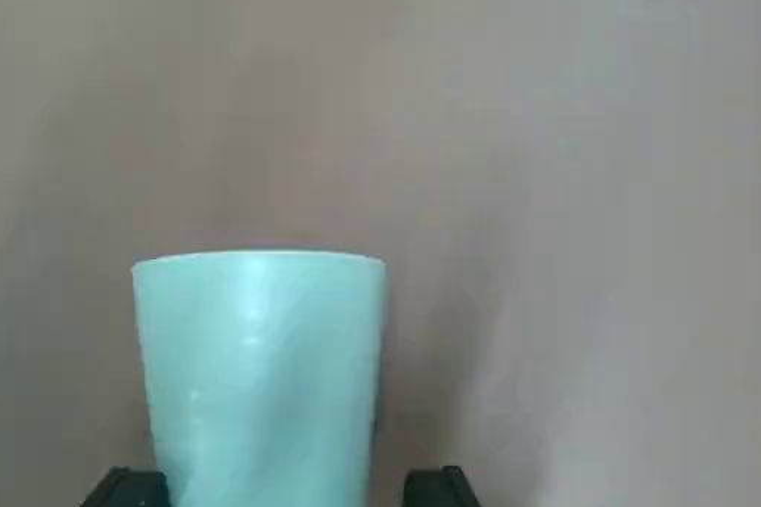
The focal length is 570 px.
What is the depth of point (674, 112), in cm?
19.8
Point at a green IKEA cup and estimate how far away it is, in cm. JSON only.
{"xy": [260, 341], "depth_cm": 13.4}
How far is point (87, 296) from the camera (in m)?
0.218
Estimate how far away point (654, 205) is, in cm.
19.3
